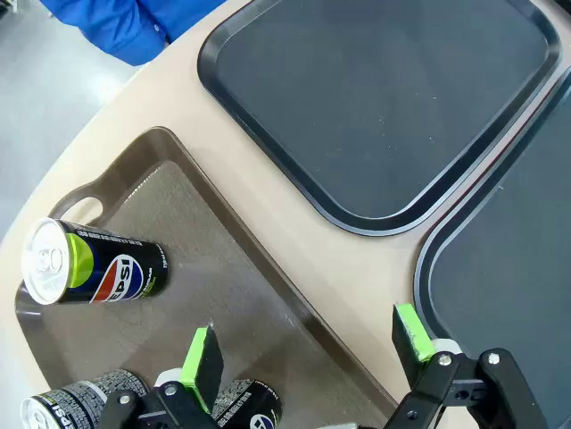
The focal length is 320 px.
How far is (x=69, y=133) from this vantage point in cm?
111.4

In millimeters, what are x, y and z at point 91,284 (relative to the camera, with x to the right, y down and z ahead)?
(-114, 39, 165)

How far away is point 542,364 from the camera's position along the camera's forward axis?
0.20 m

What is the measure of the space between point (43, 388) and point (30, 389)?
0.04m

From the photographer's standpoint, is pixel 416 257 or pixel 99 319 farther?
pixel 99 319

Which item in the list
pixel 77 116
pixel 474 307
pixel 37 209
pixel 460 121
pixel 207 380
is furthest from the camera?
pixel 77 116

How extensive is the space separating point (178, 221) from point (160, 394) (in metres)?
0.20

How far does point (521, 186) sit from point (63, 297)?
0.34 metres

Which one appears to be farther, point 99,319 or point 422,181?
point 99,319

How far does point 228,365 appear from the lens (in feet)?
0.79

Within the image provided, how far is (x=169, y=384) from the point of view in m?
0.09

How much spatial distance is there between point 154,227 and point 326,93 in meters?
0.19

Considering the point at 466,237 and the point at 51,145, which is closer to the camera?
the point at 466,237

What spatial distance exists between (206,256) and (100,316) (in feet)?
0.43

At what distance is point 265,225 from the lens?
25.4 centimetres

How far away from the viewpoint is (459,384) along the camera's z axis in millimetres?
80

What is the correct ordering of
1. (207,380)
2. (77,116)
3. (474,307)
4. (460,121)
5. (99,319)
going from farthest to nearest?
(77,116)
(99,319)
(460,121)
(474,307)
(207,380)

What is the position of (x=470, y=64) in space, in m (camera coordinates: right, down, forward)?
(0.171, -0.142, 0.242)

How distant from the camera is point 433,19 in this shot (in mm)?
254

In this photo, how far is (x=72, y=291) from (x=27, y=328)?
22.2cm

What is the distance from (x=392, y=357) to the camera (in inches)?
8.76

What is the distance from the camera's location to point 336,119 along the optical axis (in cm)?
25.5

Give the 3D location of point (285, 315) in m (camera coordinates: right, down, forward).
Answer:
(-0.001, 0.074, 0.240)
